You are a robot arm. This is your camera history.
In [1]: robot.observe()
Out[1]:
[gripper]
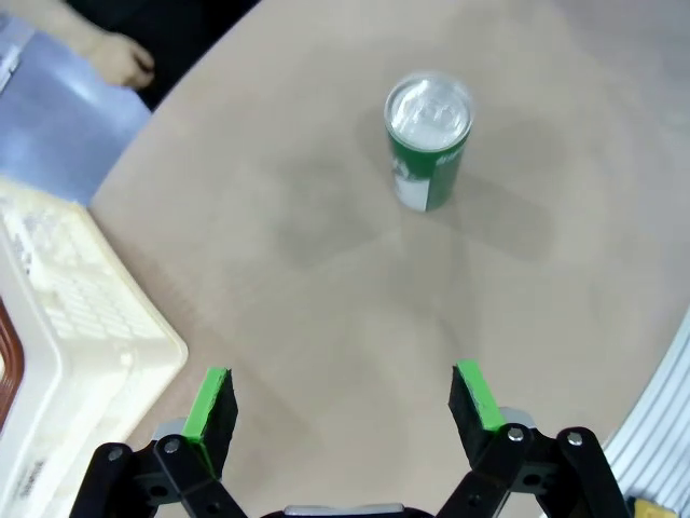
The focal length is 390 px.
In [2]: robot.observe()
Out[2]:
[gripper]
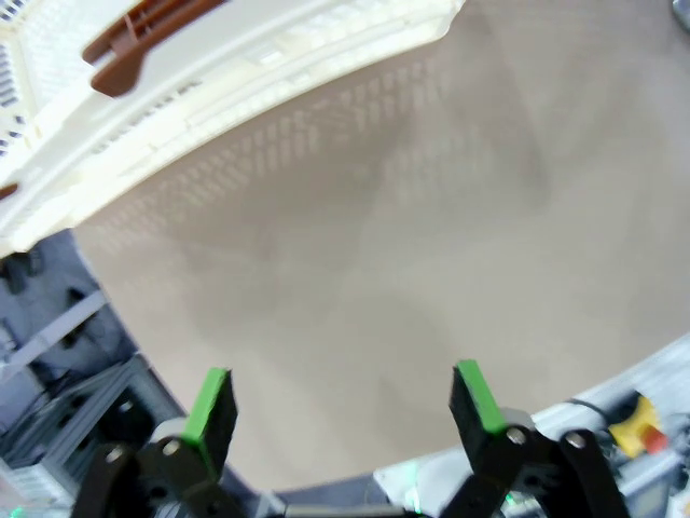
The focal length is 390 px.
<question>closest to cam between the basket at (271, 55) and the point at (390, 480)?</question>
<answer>The basket at (271, 55)</answer>
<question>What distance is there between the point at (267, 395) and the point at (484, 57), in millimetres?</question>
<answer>Approx. 355 mm</answer>
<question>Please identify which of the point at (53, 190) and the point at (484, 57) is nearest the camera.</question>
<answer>The point at (53, 190)</answer>
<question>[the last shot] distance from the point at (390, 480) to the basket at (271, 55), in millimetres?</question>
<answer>Approx. 597 mm</answer>
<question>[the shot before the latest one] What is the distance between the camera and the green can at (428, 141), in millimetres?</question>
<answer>Approx. 215 mm</answer>
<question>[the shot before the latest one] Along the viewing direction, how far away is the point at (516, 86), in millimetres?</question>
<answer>Approx. 340 mm</answer>
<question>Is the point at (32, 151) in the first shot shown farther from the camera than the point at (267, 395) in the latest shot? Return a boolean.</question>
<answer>True</answer>
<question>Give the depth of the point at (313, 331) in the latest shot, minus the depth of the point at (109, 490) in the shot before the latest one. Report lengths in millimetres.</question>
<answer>266 mm</answer>
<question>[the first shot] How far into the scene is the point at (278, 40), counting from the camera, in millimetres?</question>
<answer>Approx. 391 mm</answer>
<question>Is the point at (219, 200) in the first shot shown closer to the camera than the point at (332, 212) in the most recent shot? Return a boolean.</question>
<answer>False</answer>
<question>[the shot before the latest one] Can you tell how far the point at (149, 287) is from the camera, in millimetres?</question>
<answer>Approx. 376 mm</answer>
